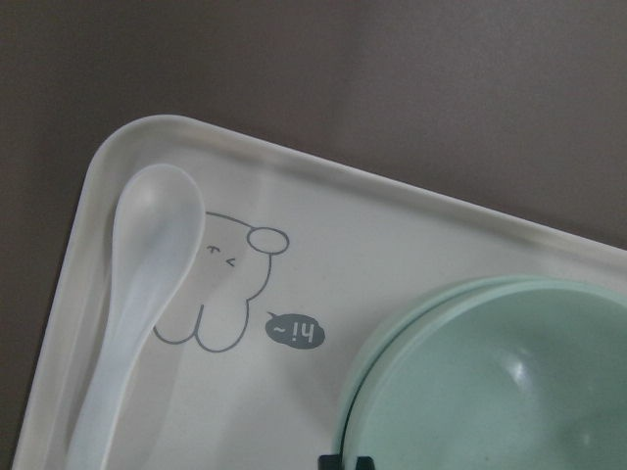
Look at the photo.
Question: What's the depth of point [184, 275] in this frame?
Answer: Around 7.7 inches

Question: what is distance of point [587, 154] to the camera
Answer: Around 8.9 inches

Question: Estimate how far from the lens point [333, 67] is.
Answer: Around 8.2 inches

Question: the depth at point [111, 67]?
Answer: Around 7.8 inches

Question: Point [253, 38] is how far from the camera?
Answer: Around 8.0 inches

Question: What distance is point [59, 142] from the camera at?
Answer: Around 7.8 inches

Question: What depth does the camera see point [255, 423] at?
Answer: Around 8.5 inches

